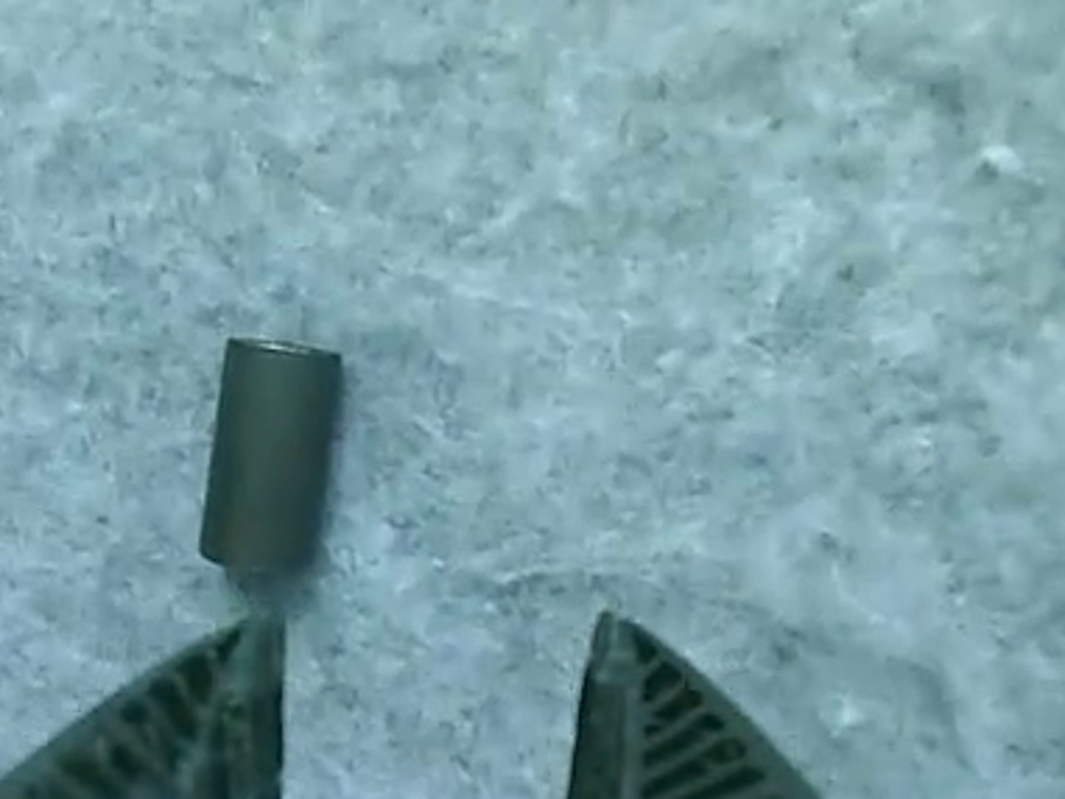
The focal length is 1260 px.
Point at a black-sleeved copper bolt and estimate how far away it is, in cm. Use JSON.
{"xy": [278, 386], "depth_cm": 18.5}
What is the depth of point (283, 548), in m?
0.188
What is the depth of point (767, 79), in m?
0.176
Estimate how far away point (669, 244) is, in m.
0.181
